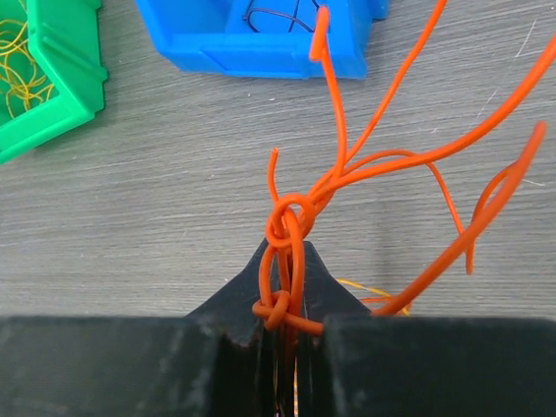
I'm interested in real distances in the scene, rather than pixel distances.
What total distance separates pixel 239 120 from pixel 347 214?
119 millimetres

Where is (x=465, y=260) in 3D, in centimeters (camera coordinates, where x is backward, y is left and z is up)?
(-24.6, -11.1, -3.0)

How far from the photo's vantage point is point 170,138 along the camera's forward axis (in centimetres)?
36.4

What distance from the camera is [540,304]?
23.0cm

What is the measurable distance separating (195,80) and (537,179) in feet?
0.894

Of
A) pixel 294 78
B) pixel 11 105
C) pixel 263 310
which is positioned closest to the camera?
pixel 263 310

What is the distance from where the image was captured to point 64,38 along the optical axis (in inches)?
14.25

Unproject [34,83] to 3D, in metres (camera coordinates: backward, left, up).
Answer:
(-0.439, 0.248, 0.128)

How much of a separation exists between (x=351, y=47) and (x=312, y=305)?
0.199m

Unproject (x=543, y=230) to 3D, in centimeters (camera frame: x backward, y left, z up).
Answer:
(-23.6, -15.2, -1.3)

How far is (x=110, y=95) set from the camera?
40.4 cm

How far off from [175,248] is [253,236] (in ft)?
0.224

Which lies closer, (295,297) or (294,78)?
(295,297)

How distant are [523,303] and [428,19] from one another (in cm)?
19.8

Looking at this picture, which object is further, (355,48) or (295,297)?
(355,48)

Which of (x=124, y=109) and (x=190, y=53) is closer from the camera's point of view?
(x=190, y=53)

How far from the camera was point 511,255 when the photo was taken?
0.241 meters

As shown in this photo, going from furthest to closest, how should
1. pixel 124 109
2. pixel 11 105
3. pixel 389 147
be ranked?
pixel 11 105 → pixel 124 109 → pixel 389 147

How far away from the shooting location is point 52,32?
35.1 centimetres

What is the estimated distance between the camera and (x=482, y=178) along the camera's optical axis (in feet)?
0.837

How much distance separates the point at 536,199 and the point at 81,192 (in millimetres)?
363

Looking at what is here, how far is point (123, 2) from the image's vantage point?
427 millimetres

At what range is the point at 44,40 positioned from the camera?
1.116 feet
